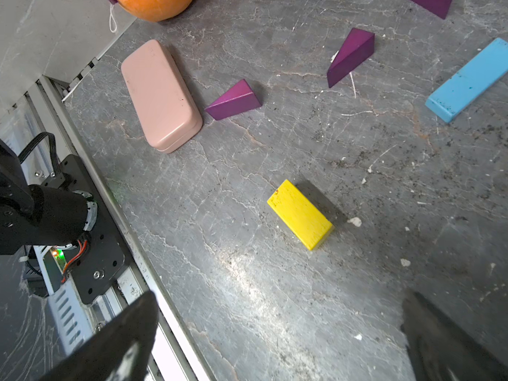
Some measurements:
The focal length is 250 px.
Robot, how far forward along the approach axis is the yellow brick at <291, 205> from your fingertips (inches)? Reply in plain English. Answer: The approach depth from the fingertips to the yellow brick at <291, 205> is about 5.0 in.
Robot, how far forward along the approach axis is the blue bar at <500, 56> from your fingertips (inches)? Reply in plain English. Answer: The approach depth from the fingertips to the blue bar at <500, 56> is about 7.5 in.
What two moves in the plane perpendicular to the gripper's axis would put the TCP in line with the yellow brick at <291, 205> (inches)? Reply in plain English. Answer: The alignment correction needed for the yellow brick at <291, 205> in the gripper's own frame is 0.2 in right and 2.0 in down.
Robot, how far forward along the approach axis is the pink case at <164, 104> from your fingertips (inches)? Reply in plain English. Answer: The approach depth from the fingertips to the pink case at <164, 104> is about 9.7 in.
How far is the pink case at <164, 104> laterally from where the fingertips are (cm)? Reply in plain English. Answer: The lateral shift required before the jaws line up with the pink case at <164, 104> is 15.6 cm left.
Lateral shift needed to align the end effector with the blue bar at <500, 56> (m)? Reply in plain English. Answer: Seen from the wrist camera, the blue bar at <500, 56> is offset from the fingertips by 0.202 m right.
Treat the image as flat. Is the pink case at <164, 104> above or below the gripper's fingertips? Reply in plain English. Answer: In the image, the pink case at <164, 104> is above the gripper's fingertips.
